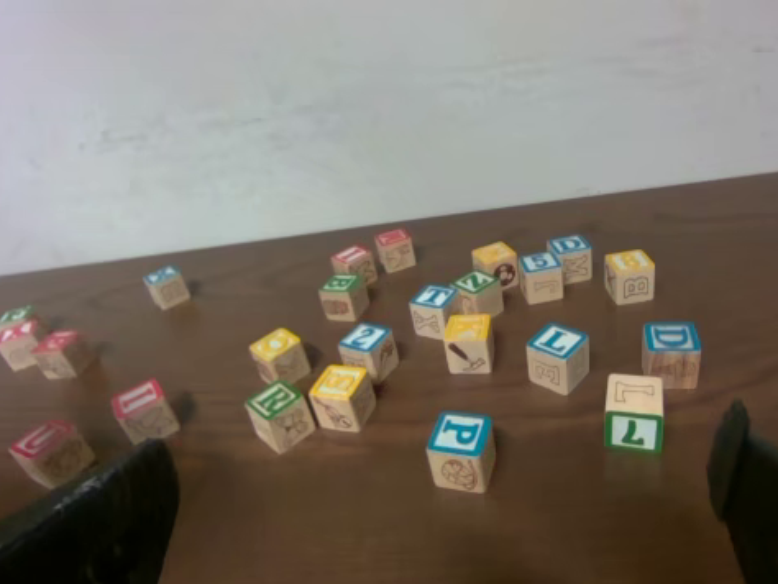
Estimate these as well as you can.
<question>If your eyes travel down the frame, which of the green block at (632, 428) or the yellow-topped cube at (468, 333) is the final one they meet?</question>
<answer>the green block</answer>
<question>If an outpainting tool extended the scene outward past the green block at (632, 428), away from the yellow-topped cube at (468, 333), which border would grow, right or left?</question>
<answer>right</answer>
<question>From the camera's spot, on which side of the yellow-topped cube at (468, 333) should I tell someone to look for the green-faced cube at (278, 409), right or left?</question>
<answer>left</answer>
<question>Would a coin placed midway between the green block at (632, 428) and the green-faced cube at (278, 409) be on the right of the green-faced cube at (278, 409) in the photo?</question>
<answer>yes</answer>
